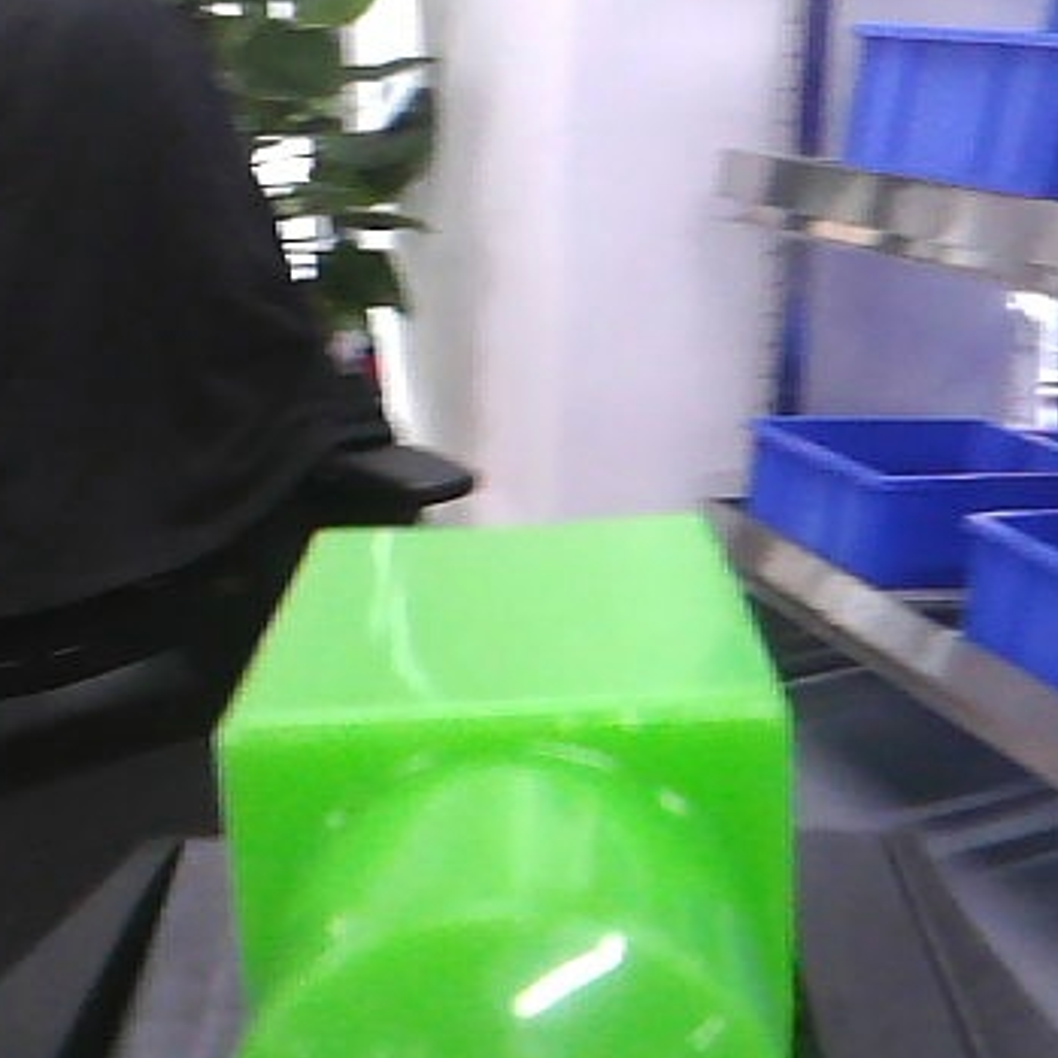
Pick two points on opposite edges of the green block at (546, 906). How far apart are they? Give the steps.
Physical span: about 3.2 cm
Edge pixels: (235, 909), (796, 905)
Span in the image = sqrt((796 - 235)^2 + (909 - 905)^2) = 561 px
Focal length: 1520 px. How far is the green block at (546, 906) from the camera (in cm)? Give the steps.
Distance = focal length * physical span / span in the image = 1520 * 3.2 / 561 = 8.7 cm
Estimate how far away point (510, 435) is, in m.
2.521
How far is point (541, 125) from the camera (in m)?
2.303
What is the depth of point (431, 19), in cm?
263.5
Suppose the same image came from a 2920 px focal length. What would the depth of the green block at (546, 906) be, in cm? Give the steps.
Distance = focal length * physical span / span in the image = 2920 * 3.2 / 561 = 16.7 cm
